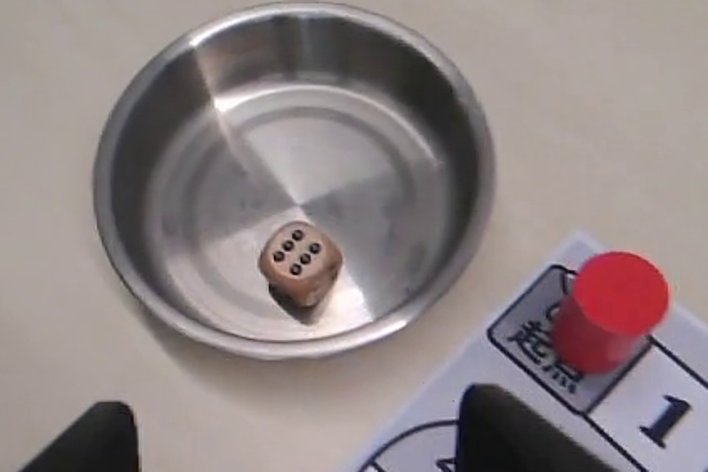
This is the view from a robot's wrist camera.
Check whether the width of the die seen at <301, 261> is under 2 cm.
no
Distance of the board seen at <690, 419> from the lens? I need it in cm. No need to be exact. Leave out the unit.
35
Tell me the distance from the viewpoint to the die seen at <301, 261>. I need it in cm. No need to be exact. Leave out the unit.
36
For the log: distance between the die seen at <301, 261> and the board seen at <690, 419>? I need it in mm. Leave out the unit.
174
